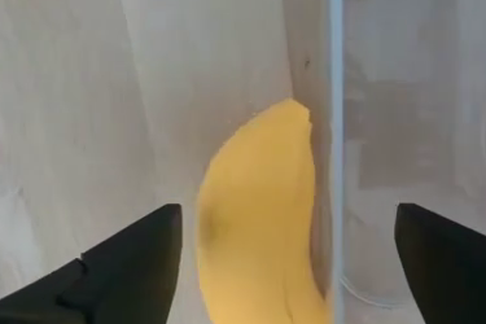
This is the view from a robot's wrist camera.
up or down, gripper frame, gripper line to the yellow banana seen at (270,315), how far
Down 2.8 centimetres.

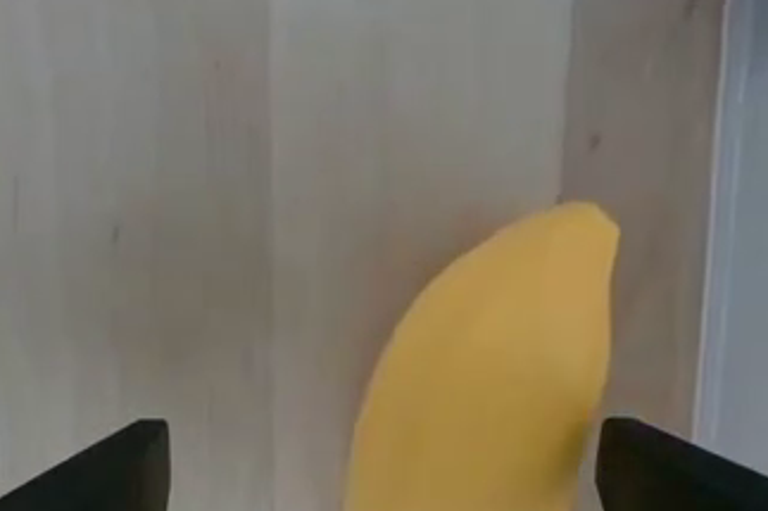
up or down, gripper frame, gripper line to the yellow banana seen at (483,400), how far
Up 1.0 centimetres.

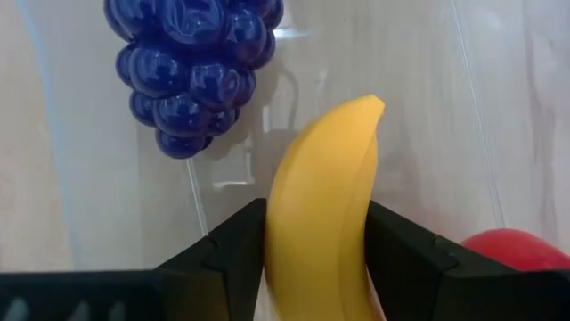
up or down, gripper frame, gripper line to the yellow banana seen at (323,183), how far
Up 2.2 centimetres.

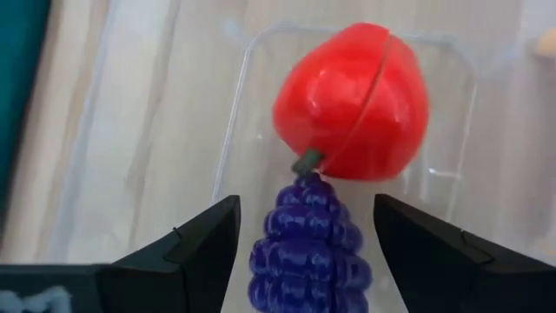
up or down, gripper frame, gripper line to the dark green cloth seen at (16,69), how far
Up 4.5 centimetres.

